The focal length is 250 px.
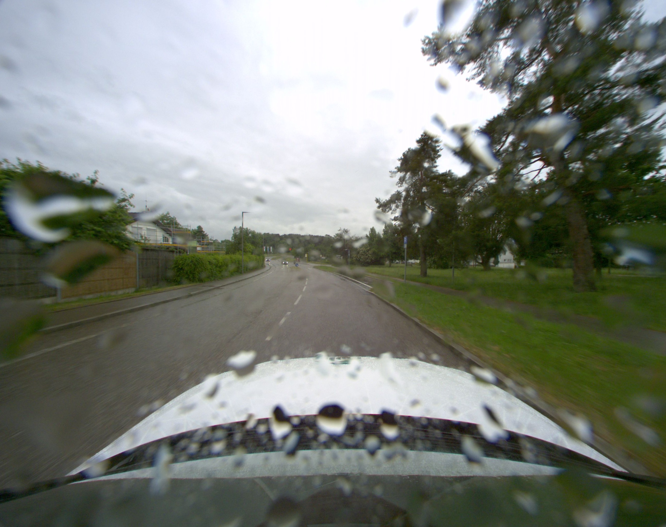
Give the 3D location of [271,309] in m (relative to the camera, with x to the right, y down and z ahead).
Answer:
(-2.26, 1.60, 8.52)

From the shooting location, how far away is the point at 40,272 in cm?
891

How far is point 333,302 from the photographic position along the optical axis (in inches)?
379

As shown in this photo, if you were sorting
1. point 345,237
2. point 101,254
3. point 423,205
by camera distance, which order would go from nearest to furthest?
point 101,254, point 423,205, point 345,237

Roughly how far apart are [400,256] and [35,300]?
4706 centimetres

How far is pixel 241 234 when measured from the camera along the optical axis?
145 ft

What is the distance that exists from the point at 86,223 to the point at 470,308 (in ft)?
48.0

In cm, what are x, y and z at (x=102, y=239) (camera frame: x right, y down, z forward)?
(-1048, -97, 1112)

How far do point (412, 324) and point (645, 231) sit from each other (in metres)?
19.2

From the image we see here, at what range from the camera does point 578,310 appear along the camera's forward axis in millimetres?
7378

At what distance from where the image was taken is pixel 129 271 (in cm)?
1389

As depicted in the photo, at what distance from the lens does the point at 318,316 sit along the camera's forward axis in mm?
7232

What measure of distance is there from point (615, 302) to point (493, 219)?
5359mm

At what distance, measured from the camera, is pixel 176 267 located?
58.2 ft

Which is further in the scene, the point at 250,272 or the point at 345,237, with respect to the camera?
the point at 345,237

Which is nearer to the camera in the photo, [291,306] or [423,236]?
[291,306]

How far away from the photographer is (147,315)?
26.3 ft

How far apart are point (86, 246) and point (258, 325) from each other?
10.4m

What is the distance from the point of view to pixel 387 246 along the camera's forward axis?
48.9m

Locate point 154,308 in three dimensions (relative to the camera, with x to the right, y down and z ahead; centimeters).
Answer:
(-659, 166, 896)

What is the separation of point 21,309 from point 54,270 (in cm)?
211

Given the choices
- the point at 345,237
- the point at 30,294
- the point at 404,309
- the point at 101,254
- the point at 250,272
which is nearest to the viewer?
the point at 404,309

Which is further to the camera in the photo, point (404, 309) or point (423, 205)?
point (423, 205)
